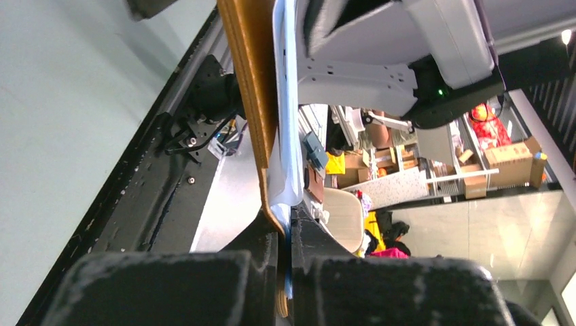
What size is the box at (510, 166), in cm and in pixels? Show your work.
Real span ≈ 53.8 cm
Edge pixels: (507, 145), (513, 185)
Span in pixels = √((513 − 507)² + (185 − 145)²) = 40 px
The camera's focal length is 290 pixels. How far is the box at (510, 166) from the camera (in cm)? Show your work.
Distance = focal length × real span ÷ span in pixels = 290 × 53.8 ÷ 40 = 390.1 cm
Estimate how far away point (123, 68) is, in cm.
35.2
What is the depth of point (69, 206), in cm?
27.0
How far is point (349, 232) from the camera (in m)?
1.444
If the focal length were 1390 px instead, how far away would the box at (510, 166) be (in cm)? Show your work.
Distance = focal length × real span ÷ span in pixels = 1390 × 53.8 ÷ 40 = 1869.5 cm
